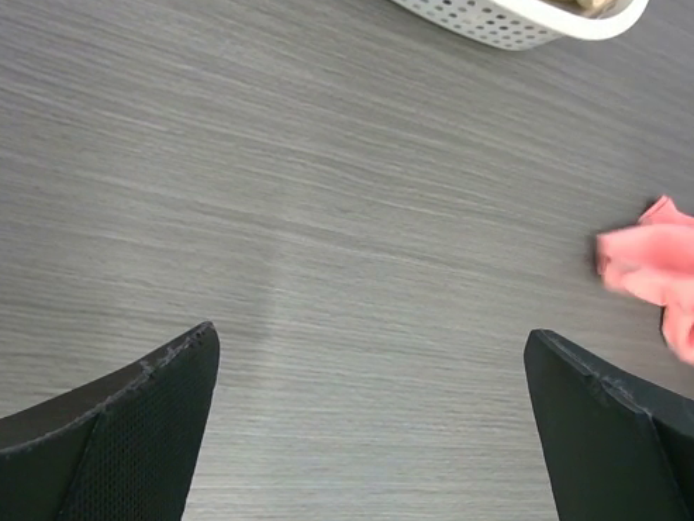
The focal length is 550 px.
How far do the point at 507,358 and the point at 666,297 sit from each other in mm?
161

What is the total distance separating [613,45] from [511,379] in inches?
11.90

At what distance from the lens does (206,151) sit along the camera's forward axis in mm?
326

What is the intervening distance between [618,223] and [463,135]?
6.38 inches

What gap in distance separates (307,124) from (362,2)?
9.8 cm

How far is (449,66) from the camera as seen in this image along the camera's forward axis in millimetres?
395

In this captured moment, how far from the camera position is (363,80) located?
368 millimetres

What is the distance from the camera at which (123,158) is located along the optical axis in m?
0.310

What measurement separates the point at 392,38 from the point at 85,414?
34.9 centimetres

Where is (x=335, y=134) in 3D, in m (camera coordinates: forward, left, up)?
(0.357, 0.007, 0.081)

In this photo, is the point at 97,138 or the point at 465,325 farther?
the point at 465,325

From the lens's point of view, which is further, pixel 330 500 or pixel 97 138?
pixel 330 500

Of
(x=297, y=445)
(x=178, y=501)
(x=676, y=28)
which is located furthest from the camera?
(x=676, y=28)

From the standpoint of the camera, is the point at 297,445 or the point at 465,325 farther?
the point at 465,325

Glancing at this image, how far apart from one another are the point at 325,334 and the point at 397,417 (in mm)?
74

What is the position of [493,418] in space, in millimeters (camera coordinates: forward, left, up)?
(383, -104, -112)

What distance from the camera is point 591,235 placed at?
43.3cm

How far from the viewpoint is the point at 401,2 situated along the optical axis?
37.2cm

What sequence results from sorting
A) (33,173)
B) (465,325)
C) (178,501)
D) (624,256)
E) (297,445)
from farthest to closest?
1. (624,256)
2. (465,325)
3. (297,445)
4. (33,173)
5. (178,501)

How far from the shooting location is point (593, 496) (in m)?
0.099

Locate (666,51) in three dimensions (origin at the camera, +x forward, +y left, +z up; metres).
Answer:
(0.488, -0.295, 0.194)

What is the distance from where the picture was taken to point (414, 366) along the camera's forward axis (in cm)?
36.4

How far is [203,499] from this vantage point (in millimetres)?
309
